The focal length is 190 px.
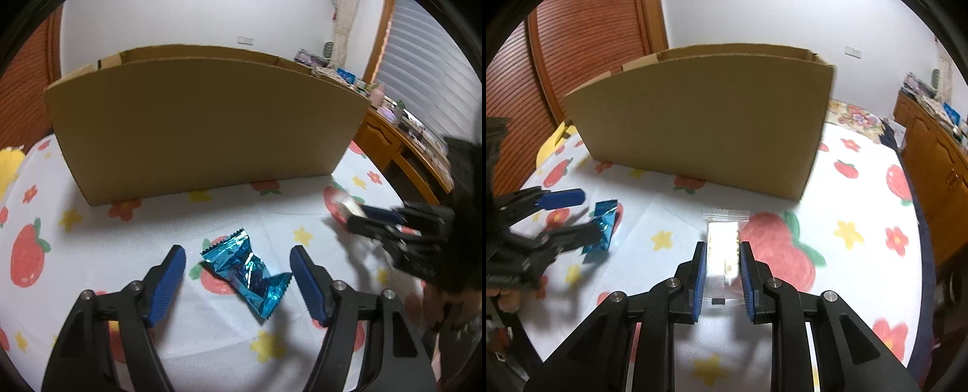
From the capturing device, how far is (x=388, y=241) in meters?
0.111

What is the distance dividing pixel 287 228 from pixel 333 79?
0.691 ft

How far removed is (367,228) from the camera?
13.6 centimetres

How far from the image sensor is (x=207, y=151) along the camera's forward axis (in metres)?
0.144

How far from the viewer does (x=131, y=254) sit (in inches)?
4.87

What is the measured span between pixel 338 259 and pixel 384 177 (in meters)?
1.353

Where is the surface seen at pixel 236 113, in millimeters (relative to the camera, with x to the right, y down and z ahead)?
(-2, -63, 124)

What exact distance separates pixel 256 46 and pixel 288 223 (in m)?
2.077

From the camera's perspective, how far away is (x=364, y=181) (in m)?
0.253

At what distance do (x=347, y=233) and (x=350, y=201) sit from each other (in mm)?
37

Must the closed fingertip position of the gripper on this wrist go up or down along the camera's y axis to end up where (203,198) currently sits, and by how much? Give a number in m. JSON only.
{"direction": "up", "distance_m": 0.037}

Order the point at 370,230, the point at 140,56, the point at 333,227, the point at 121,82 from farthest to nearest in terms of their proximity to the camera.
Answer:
1. the point at 140,56
2. the point at 333,227
3. the point at 370,230
4. the point at 121,82

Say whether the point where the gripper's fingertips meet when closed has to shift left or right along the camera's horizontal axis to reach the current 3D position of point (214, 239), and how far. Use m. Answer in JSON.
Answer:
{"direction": "left", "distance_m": 0.020}

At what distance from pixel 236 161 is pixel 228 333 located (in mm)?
140

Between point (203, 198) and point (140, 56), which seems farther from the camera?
point (140, 56)

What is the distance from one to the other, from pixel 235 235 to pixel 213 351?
0.088 m

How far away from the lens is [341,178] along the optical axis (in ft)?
0.797

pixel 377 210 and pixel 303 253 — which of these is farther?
pixel 377 210

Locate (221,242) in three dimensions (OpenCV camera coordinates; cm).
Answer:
(-1.3, 3.1, 13.3)

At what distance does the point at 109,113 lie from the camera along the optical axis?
8.7 centimetres

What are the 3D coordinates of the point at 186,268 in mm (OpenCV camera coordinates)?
(-40, 51, 128)

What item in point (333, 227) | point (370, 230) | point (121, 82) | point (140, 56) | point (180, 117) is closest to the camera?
point (121, 82)

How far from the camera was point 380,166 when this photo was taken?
39.98 inches

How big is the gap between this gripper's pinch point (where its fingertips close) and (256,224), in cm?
4.1

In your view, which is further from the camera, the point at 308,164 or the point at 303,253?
the point at 308,164

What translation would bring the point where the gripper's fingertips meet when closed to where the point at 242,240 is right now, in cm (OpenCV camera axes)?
(0.2, -0.5, 0.4)

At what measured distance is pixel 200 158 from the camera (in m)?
0.148
